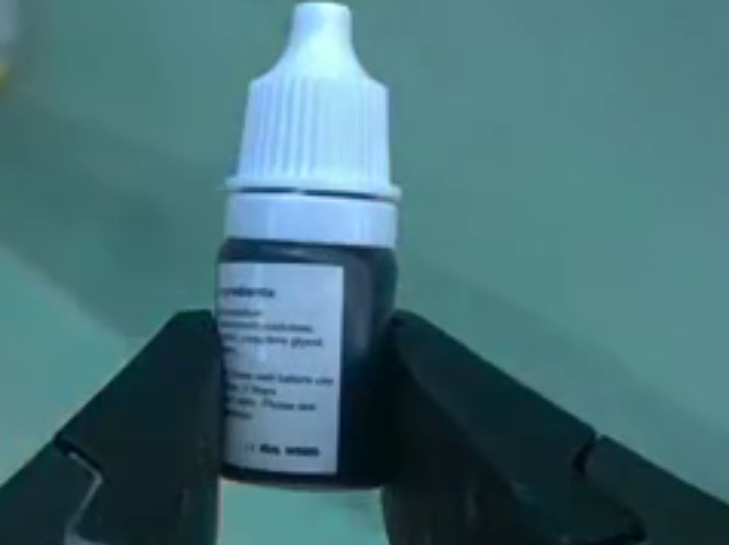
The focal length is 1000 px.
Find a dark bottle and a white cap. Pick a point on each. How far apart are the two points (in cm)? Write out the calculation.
Dark bottle: at (307, 274), depth: about 9.4 cm
White cap: at (317, 114), depth: about 9.7 cm
Difference in the image plane: about 1.5 cm
Depth difference = 9.7 - 9.4 = 0.3 cm
Total distance = sqrt(difference in the image plane^2 + depth difference^2) = sqrt(1.5^2 + 0.3^2) = 1.5 cm
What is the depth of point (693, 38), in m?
0.181
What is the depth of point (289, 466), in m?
0.094
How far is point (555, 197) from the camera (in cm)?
18.8
